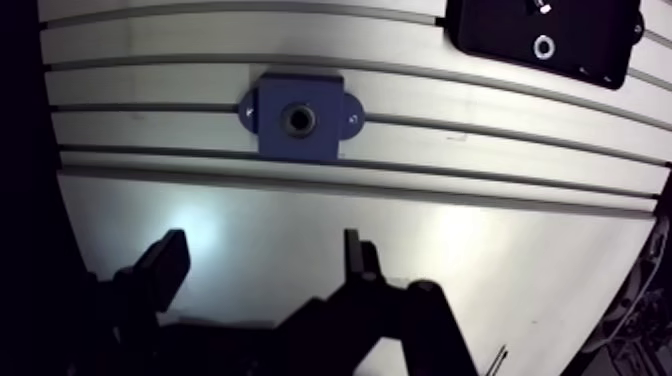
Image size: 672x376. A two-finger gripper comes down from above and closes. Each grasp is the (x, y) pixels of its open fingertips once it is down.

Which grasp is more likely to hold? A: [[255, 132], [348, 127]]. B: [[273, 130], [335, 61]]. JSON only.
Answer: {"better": "A", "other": "finger_hits_object"}

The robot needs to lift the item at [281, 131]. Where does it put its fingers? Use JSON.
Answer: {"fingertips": [[255, 110], [350, 115]]}

